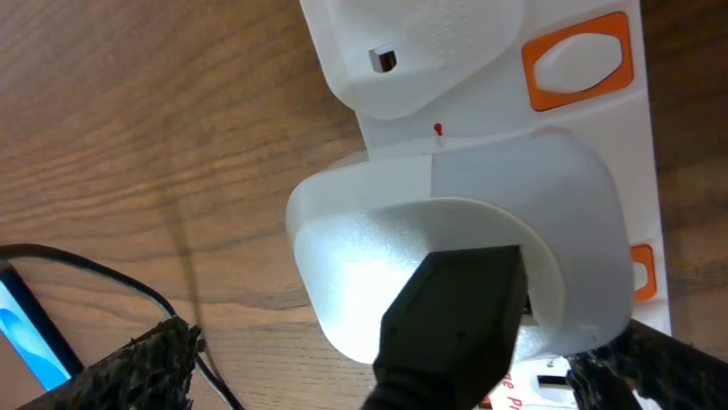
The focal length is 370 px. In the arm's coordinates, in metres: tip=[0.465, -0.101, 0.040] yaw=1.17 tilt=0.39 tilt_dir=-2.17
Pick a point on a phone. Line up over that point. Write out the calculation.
Phone: pixel (29, 329)
Going straight down, the gripper lands at: (359, 339)
Gap right in the picture ≈ -0.301 m
Gap up in the picture ≈ -0.130 m (measured in the arm's xy plane; from this camera angle, the point appears above the landing spot)
Picture right, in the arm's axes = (cos(yaw), sin(yaw)) = (cos(1.17), sin(1.17)) = (0.390, 0.921)
Picture up, in the arm's axes = (-sin(yaw), cos(yaw)) = (-0.921, 0.390)
Move = gap right * picture right + gap up * picture up = -0.301 * (0.390, 0.921) + (-0.130) * (-0.921, 0.390) = (0.002, -0.328) m
Target = tip + move = (0.465, -0.101) + (0.002, -0.328) = (0.467, -0.429) m
Distance to move = sqrt(0.002^2 + (-0.328)^2) = 0.328 m
Already lined up (within 0.02 m)? 0.328 >= 0.02, so no
